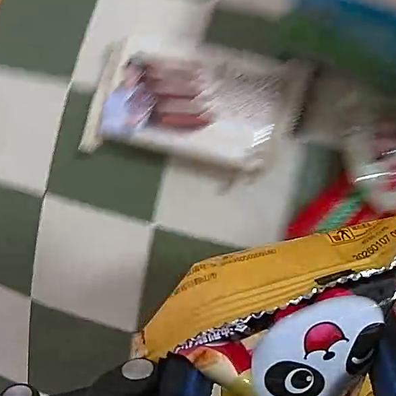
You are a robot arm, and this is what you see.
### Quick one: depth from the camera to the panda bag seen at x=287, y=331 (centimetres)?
8.8 centimetres, roughly.

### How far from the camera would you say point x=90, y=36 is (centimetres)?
Estimated at 25.0 centimetres.

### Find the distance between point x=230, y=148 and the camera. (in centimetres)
It's roughly 24.3 centimetres from the lens.

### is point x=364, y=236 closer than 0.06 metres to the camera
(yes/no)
no

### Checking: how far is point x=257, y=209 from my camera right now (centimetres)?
Roughly 24.4 centimetres from the viewpoint.

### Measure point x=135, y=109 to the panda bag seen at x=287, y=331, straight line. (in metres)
It comes to 0.181 metres.

